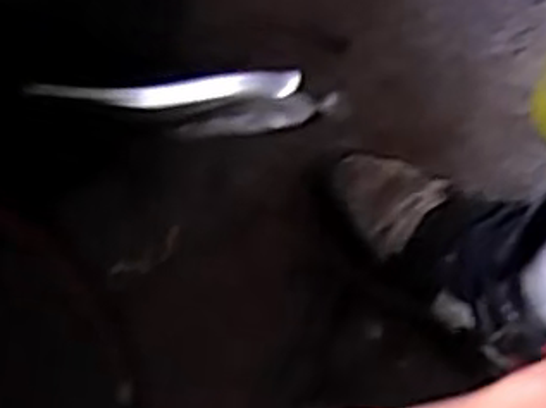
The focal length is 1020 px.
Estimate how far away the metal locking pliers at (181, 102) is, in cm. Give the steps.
Edges: (26, 96), (305, 79)
Real size across the view: about 13.5 cm
Size in pixels = sqrt((305 - 26)^2 + (96 - 79)^2) = 280 px
Distance from the camera = focal length * real size / size in pixels = 1020 * 13.5 / 280 = 49.2 cm
